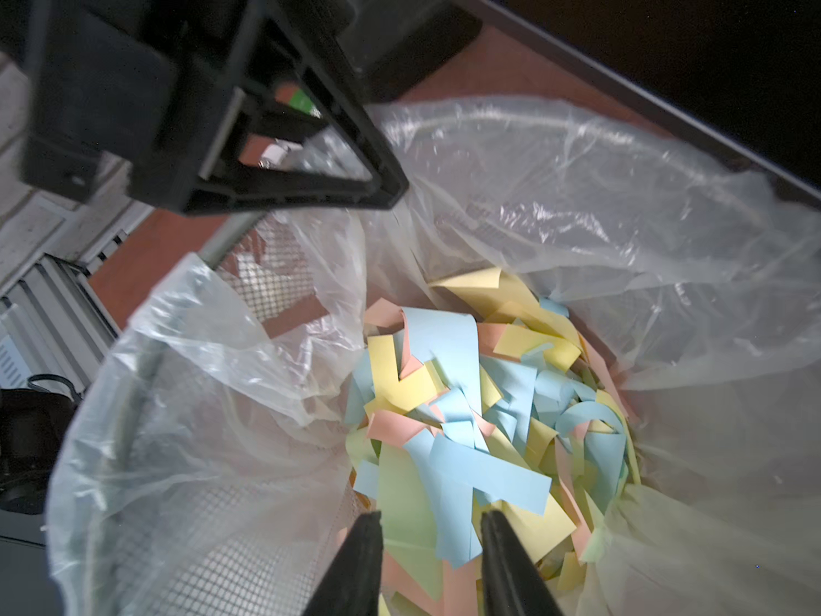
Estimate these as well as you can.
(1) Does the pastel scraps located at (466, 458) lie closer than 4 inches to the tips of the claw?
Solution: nope
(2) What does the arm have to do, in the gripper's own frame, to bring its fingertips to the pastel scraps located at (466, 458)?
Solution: right 0.7 inches; down 2.8 inches; forward 3.8 inches
